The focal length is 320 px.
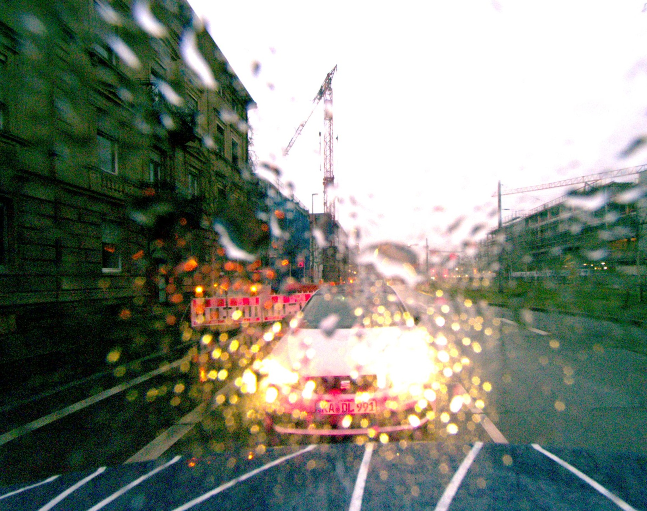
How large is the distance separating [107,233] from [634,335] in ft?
55.3

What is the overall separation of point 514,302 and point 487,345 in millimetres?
10667

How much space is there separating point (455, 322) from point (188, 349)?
860 cm

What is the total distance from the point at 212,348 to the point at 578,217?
80.6 m

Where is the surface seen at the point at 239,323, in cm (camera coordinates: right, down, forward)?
(-265, 233, 1116)

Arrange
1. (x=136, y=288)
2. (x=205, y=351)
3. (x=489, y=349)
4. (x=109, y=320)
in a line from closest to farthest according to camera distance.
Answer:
1. (x=489, y=349)
2. (x=205, y=351)
3. (x=109, y=320)
4. (x=136, y=288)

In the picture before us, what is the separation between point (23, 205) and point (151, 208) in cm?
412

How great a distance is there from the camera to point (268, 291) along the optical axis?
22.8m

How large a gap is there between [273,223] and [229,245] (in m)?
4.42

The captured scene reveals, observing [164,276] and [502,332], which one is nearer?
[502,332]

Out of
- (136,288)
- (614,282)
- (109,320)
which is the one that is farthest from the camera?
(614,282)

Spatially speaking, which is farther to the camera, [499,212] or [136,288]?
[499,212]

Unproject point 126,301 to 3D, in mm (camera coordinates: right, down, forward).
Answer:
(-7176, 1809, 13293)

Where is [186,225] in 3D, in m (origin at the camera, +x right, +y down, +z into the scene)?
(-5.89, -1.26, 15.67)

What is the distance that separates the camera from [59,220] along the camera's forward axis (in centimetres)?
1102

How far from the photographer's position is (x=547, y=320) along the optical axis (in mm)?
9397

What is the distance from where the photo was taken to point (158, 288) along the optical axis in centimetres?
1636

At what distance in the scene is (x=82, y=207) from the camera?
11.8 metres

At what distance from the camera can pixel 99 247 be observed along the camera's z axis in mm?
12476

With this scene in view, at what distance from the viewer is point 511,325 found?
914 centimetres

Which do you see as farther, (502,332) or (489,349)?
(502,332)

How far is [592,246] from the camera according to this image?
200ft

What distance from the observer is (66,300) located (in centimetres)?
1104
